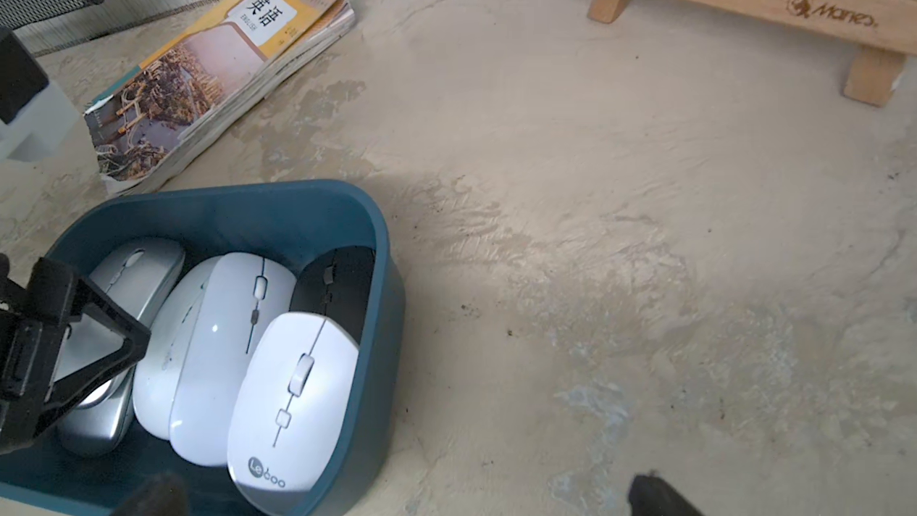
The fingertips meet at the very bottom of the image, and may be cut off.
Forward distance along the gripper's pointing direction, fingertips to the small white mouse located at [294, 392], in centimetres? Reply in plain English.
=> In the gripper's forward direction, the gap from the tips to the small white mouse located at [294, 392] measures 10.2 centimetres.
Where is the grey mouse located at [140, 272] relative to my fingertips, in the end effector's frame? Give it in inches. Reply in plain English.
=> The TCP reaches the grey mouse located at [140, 272] after a tool-frame translation of 6.9 inches to the left, 3.0 inches down and 8.2 inches forward.
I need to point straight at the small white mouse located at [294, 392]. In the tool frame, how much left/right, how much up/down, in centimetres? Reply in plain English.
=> Aligning the claw with the small white mouse located at [294, 392] in the gripper's own frame takes 5.1 centimetres to the left and 7.0 centimetres down.
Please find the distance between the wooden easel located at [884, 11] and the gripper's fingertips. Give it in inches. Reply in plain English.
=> Right now, the wooden easel located at [884, 11] is 11.1 inches from the gripper tips.
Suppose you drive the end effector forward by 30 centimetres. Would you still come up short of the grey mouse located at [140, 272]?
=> No
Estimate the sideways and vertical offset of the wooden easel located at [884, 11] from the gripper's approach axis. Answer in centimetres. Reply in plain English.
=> The sideways and vertical offset from the gripper's axis to the wooden easel located at [884, 11] is 21.1 centimetres to the right and 7.2 centimetres up.
